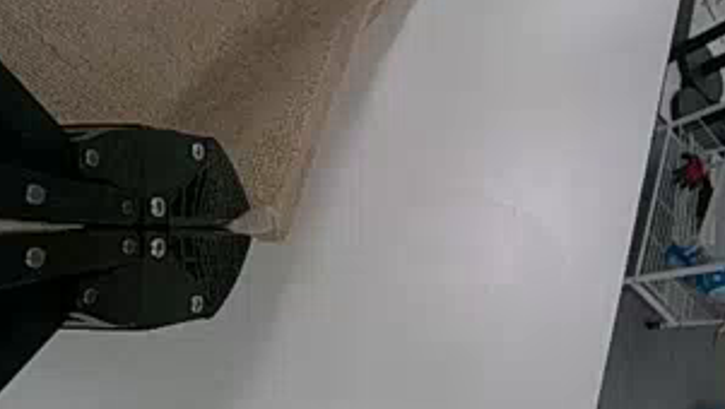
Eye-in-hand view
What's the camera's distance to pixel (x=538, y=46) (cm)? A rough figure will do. 41 centimeters
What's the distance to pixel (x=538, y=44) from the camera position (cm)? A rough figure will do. 41 centimeters
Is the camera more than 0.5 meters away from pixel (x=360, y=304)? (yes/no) No
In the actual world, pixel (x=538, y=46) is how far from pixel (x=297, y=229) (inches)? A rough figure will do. 10 inches
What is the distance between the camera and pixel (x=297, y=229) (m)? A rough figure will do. 0.28 meters
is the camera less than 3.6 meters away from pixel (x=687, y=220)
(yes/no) Yes
